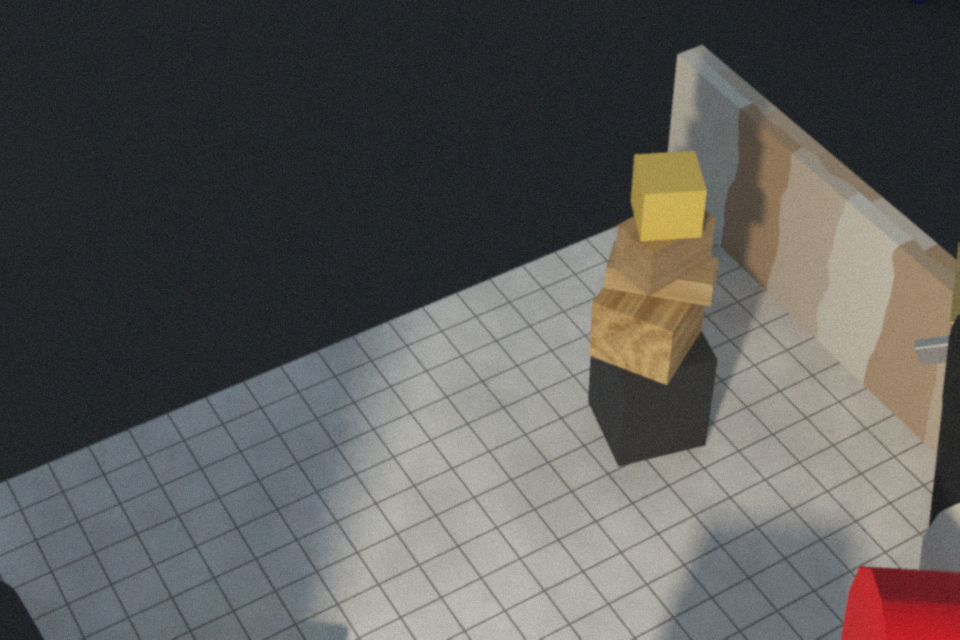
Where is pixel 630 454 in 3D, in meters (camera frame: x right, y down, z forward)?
(0.089, 0.080, 0.952)

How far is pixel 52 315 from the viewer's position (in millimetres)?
2266

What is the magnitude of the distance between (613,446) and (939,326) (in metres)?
0.201

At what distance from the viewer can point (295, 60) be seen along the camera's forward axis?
8.823 ft

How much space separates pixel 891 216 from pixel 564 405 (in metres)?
0.227

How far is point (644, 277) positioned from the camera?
2.828 ft

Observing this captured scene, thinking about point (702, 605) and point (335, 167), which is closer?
point (702, 605)

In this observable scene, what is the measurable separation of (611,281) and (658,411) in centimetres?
9.1

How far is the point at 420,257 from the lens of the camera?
2344 mm

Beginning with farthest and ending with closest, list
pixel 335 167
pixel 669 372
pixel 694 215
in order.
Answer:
pixel 335 167 > pixel 669 372 > pixel 694 215

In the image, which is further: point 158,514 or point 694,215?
point 158,514

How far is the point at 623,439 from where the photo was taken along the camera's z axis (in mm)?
940

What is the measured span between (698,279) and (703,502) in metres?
0.143

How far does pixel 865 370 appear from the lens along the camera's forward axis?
99.4 centimetres

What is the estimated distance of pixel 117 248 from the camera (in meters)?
2.364

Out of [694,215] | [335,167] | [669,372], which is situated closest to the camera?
[694,215]

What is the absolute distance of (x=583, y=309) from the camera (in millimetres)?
1051

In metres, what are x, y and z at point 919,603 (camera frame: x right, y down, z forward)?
(0.146, 0.094, 0.532)

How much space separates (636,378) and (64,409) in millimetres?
1396

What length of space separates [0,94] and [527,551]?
1965 mm

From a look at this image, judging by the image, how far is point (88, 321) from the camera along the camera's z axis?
2.257 meters

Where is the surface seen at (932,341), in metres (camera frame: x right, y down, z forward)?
(0.198, 0.009, 0.701)
